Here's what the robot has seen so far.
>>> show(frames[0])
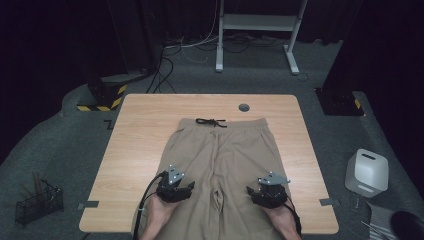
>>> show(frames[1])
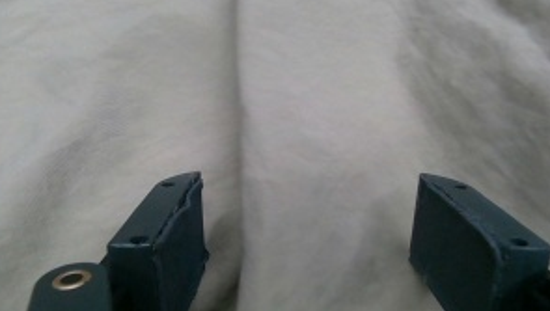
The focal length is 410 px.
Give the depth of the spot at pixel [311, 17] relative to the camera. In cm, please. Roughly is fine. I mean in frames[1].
Approx. 18 cm.
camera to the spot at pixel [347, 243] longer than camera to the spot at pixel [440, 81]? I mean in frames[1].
No.
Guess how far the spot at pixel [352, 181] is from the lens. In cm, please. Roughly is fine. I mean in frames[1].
Approx. 13 cm.
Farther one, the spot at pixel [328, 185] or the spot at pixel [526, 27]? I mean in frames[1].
The spot at pixel [526, 27].
